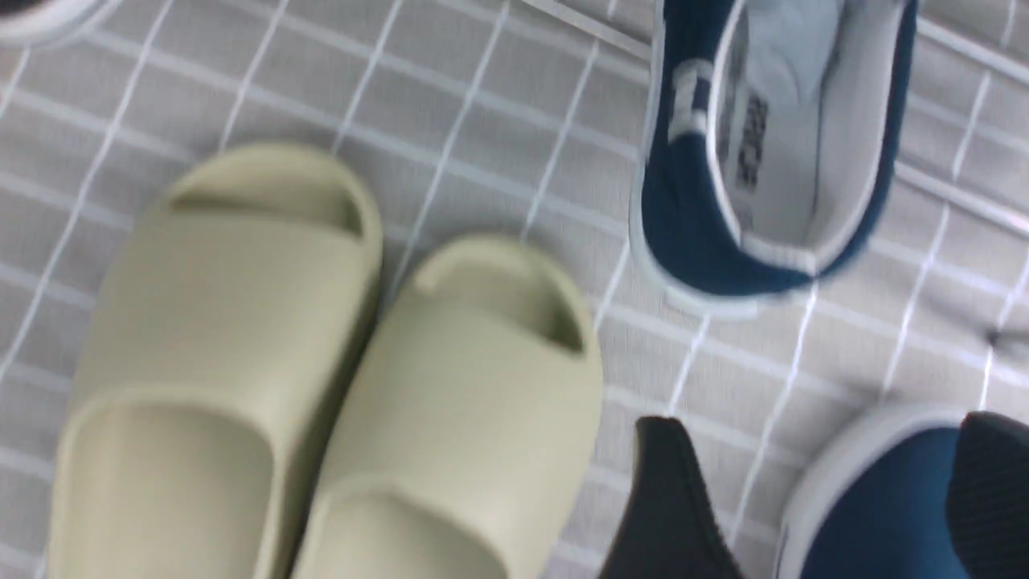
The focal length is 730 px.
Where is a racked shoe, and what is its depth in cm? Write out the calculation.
Location: (771, 153)
Edge pixels: (646, 137), (893, 167)
Span in the image = sqrt((893 - 646)^2 + (167 - 137)^2) = 249 px
Real span ≈ 7.5 cm
Distance from the camera = focal length * real span / span in the image = 730 * 7.5 / 249 = 22.0 cm
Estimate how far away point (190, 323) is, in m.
0.263
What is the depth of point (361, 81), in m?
0.356
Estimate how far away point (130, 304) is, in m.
0.274
